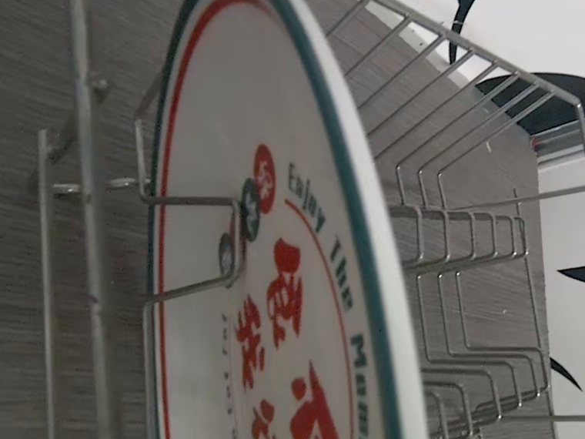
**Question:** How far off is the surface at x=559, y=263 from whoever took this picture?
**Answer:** approx. 0.565 m

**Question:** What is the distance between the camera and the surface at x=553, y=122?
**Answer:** approx. 0.572 m

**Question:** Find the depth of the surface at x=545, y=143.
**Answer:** approx. 0.589 m

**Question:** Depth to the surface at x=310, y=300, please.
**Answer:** approx. 0.128 m

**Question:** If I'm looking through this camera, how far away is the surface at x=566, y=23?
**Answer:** approx. 0.426 m

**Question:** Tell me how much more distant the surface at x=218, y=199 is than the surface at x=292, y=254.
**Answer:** approx. 0.047 m

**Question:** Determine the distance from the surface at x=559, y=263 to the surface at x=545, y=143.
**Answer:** approx. 0.140 m

